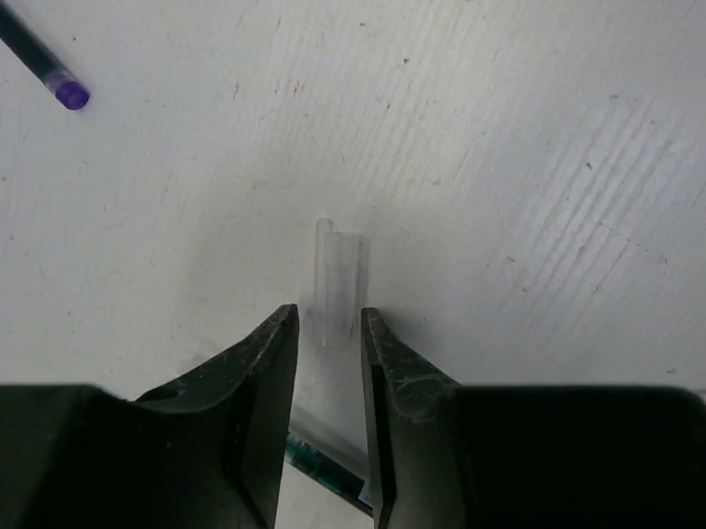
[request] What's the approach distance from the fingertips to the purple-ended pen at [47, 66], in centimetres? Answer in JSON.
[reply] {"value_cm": 7.2}
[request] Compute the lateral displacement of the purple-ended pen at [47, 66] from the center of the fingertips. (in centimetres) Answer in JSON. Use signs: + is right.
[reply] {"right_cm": -10.2}
